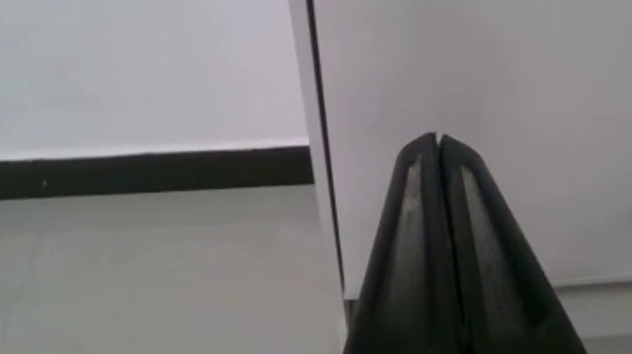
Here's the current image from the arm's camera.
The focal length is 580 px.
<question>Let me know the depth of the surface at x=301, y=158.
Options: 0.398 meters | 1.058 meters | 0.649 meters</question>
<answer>0.649 meters</answer>
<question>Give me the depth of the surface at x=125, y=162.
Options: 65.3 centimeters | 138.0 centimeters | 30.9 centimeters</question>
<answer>65.3 centimeters</answer>
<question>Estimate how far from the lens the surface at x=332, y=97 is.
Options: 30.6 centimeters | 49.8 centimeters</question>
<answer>30.6 centimeters</answer>
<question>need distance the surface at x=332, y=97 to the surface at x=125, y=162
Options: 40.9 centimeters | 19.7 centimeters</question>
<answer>40.9 centimeters</answer>
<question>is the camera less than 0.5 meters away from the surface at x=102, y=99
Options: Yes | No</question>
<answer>No</answer>
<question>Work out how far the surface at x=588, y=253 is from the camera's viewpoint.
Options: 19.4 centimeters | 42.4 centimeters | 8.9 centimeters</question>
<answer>42.4 centimeters</answer>
